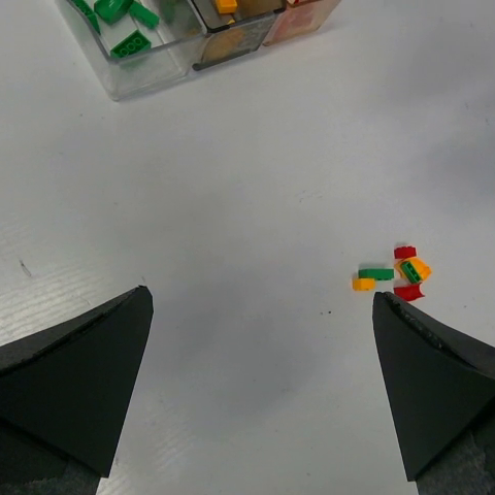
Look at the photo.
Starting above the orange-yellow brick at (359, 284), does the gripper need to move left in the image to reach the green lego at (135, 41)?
yes
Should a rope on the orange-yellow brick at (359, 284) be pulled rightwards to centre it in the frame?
no
